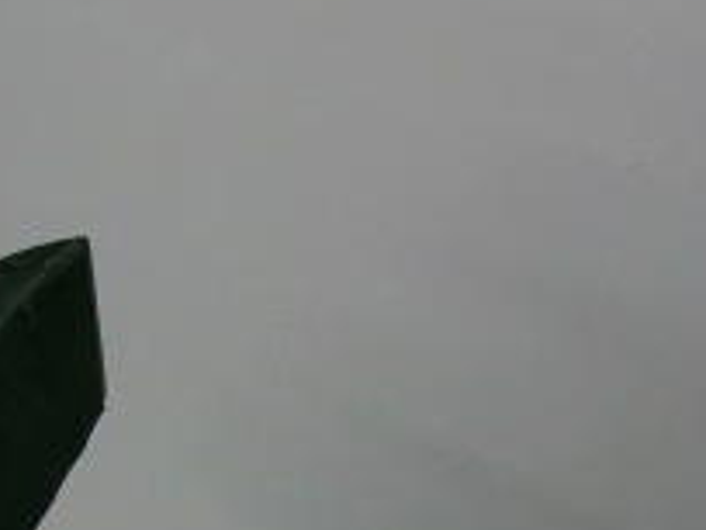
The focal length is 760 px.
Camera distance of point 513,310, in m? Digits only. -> 0.22
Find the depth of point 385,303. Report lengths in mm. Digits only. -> 225
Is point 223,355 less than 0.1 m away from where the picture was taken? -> no
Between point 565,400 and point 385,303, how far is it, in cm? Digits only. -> 6
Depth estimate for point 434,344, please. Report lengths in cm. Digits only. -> 21
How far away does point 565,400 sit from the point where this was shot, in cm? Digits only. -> 20
